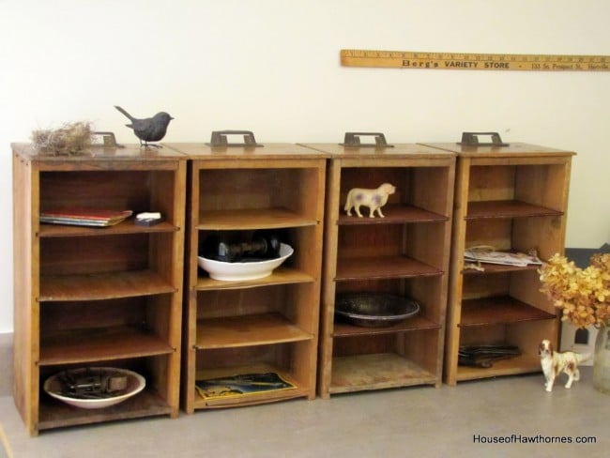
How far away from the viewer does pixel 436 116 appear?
13.5 ft

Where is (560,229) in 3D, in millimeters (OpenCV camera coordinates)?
(1082, 2, 3908)

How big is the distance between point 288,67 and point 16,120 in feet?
3.62

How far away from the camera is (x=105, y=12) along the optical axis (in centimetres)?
348

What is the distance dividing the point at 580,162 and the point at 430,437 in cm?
175

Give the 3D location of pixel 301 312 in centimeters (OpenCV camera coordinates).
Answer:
(-1, 33, 369)

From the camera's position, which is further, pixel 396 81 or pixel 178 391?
pixel 396 81

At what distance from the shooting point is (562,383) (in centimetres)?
390

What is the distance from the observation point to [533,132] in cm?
430

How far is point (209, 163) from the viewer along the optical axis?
3301 millimetres

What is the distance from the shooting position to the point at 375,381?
374 cm

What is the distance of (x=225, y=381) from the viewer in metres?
3.66

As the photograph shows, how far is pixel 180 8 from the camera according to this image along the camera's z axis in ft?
11.8

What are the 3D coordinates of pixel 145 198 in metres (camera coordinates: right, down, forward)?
(-0.61, -0.12, 3.56)

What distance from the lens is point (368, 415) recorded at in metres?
3.49

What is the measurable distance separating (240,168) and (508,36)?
1.51 meters

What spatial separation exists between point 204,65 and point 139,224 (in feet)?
2.55

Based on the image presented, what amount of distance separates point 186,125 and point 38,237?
85cm

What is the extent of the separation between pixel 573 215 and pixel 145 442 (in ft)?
7.67

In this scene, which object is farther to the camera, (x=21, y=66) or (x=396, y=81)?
(x=396, y=81)
